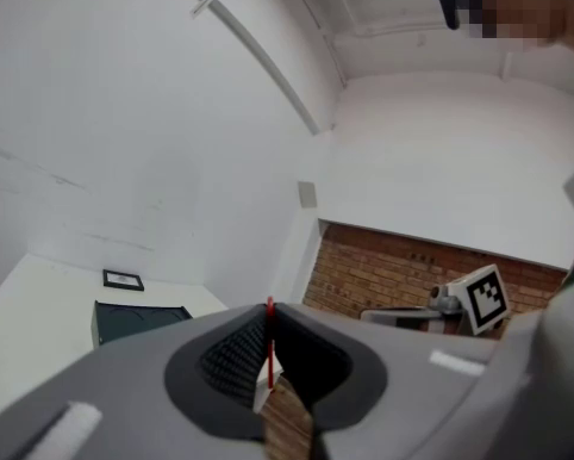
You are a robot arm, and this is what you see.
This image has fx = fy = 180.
In this image, the depth of the surface at (x=157, y=209) is roughly 59.7 cm.
The estimated depth of the box at pixel (x=136, y=319) from the camera is 29.3 cm.
The camera sees the surface at (x=314, y=206) at a depth of 137.2 cm.
The z-distance from the camera to the surface at (x=105, y=216) is 43.8 cm.
Along the camera's viewing axis, the surface at (x=344, y=178) is 135.6 cm out.
Given the surface at (x=303, y=60) and the surface at (x=384, y=131), the farther one from the lens is the surface at (x=384, y=131).
The surface at (x=367, y=111) has a depth from the camera of 140.2 cm.
The estimated distance from the surface at (x=314, y=206) to the box at pixel (x=136, y=319) is 126.5 cm.
